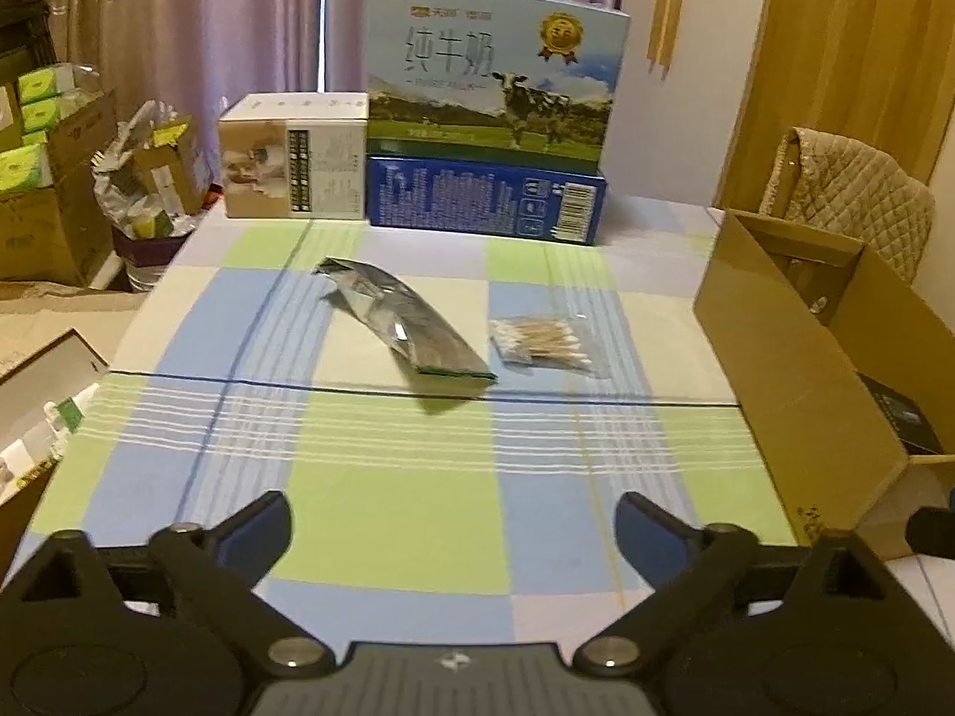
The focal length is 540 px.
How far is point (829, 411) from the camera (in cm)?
31.8
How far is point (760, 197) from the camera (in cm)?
78.7
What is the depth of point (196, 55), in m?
1.287
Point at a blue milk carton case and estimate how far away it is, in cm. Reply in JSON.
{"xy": [495, 96], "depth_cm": 53.0}
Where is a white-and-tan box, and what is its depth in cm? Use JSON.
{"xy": [292, 157], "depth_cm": 57.6}
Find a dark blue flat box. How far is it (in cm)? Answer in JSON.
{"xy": [484, 204], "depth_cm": 61.3}
